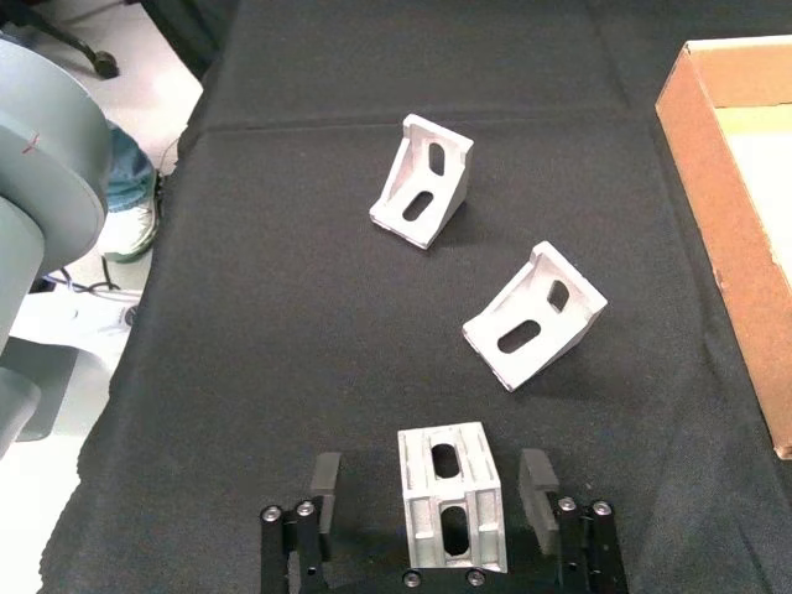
> What's the minimum gripper opening that fits around the bracket seen at x=425, y=191, in cm? Tell me briefly.
Something like 4.0cm.
> From this vantage point, how far off is the bracket seen at x=425, y=191, in cm? Tell me briefly.
25.5cm from the camera.
